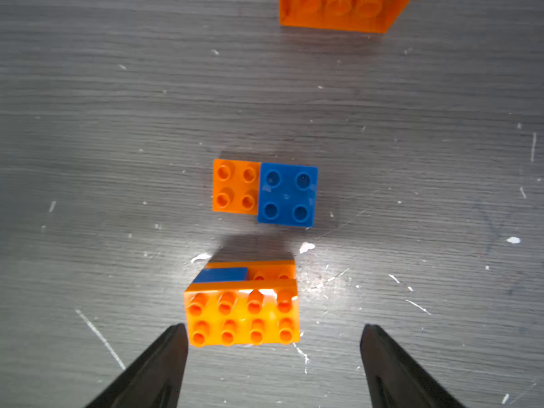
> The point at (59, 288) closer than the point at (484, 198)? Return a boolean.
false
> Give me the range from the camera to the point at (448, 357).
The depth of the point at (448, 357) is 15.9 centimeters.
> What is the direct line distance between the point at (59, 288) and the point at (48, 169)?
From the point at (59, 288) to the point at (48, 169) it is 8.4 centimeters.
